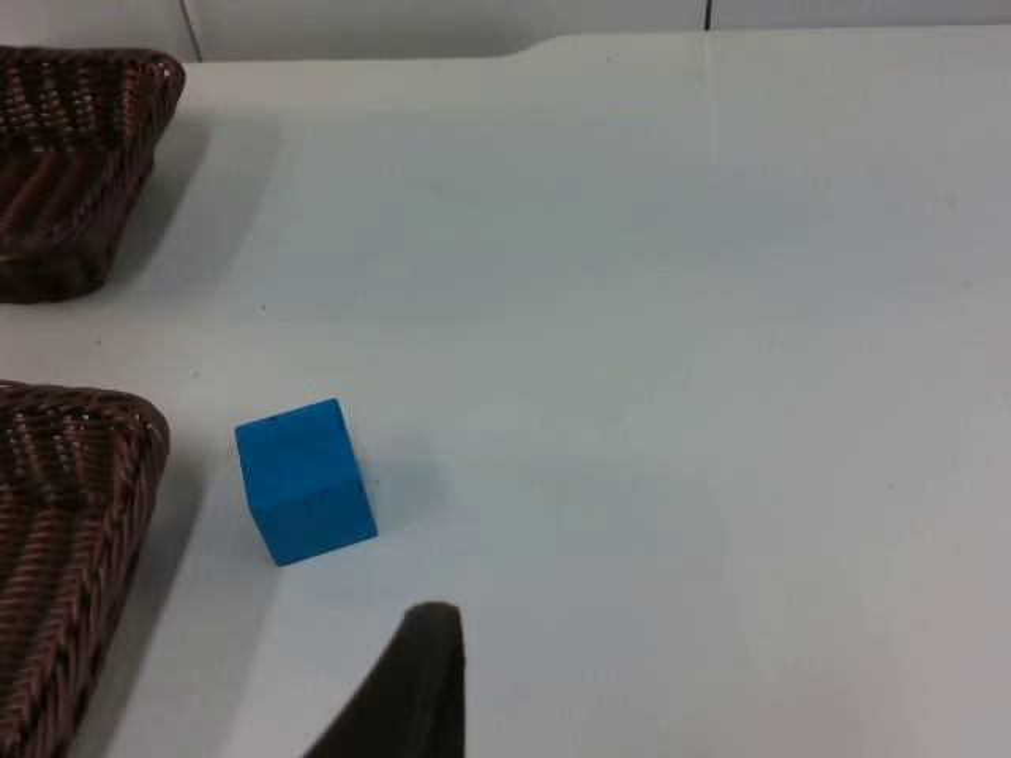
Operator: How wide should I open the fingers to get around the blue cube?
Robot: 4.9 centimeters.
